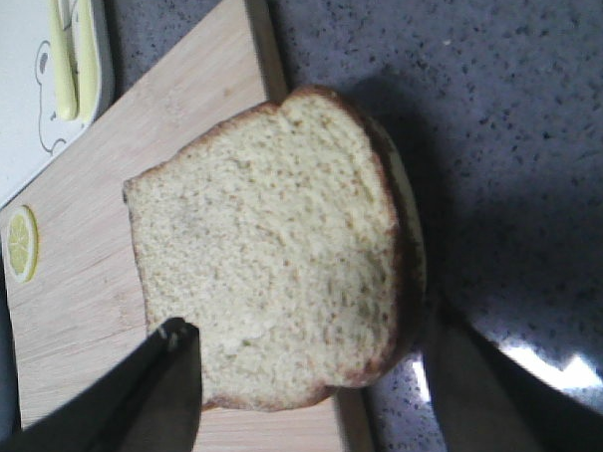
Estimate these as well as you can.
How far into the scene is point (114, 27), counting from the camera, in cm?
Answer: approximately 33 cm
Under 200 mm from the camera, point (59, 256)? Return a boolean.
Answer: false
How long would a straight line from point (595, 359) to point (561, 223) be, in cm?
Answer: approximately 4 cm
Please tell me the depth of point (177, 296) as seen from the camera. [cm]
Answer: approximately 22 cm
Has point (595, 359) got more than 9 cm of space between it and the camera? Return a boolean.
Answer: true
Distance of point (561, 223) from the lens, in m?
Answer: approximately 0.15 m
